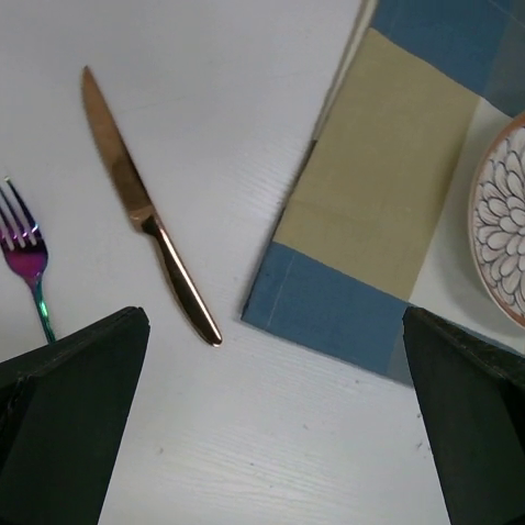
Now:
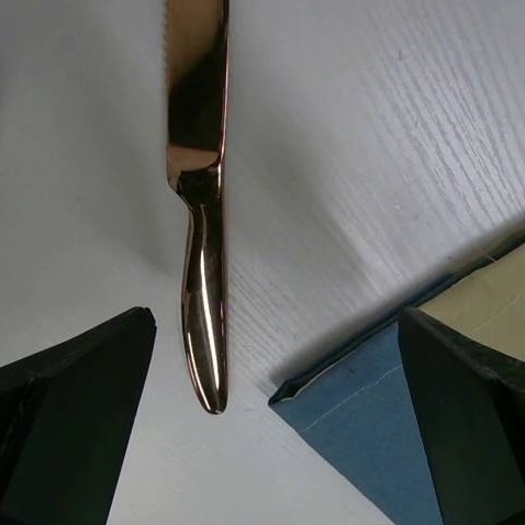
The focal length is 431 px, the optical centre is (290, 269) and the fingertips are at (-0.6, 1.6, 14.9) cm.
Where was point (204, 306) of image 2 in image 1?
[185, 281]
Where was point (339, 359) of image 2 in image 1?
[259, 271]
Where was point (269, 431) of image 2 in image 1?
[253, 343]
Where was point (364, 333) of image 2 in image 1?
[262, 254]
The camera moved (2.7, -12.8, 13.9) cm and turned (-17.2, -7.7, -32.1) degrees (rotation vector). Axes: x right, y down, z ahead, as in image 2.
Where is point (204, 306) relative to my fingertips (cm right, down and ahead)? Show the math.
Match in image 1: (185, 281)
Lens distortion: small
Without the rotation = (185, 281) rotated by (17.2, 7.7, 32.1) degrees = (285, 112)
Shift in y = 112 - 306 = -194 px
Pixels from centre = 112 - 269 = -157 px
Depth = (focal length * move down - pixels from centre * move ahead) / shift = (431 * (-12.8) - (-157) * 13.9) / (-194) = (-5516.8 - (-2182.3)) / (-194) = -3334.5 / (-194) = 17.2 cm
Right of the camera = (x - centre x) * depth / focal length = (204 - 290) * 17.2 / 431 = -3.4 cm
Down from the camera = (y - centre y) * depth / focal length = (306 - 269) * 17.2 / 431 = 1.5 cm
Offset = (right, down, depth) - fingertips = (-3.4, 1.5, 17.2) - (-0.6, 1.6, 14.9) = (-2.8, -0.1, 2.3) cm
Between the fingers? no
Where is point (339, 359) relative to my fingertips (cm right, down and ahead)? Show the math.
Match in image 1: (259, 271)
Lens distortion: small
Without the rotation = (259, 271) rotated by (17.2, 7.7, 32.1) degrees = (355, 143)
Shift in y = 143 - 359 = -216 px
Pixels from centre = 143 - 269 = -126 px
Depth = (focal length * move down - pixels from centre * move ahead) / shift = (431 * (-12.8) - (-126) * 13.9) / (-216) = (-5516.8 - (-1751.4)) / (-216) = -3765.4 / (-216) = 17.4 cm
Right of the camera = (x - centre x) * depth / focal length = (339 - 290) * 17.4 / 431 = 2.0 cm
Down from the camera = (y - centre y) * depth / focal length = (359 - 269) * 17.4 / 431 = 3.6 cm
Offset = (right, down, depth) - fingertips = (2.0, 3.6, 17.4) - (-0.6, 1.6, 14.9) = (2.6, 2.0, 2.5) cm
Between the fingers? no
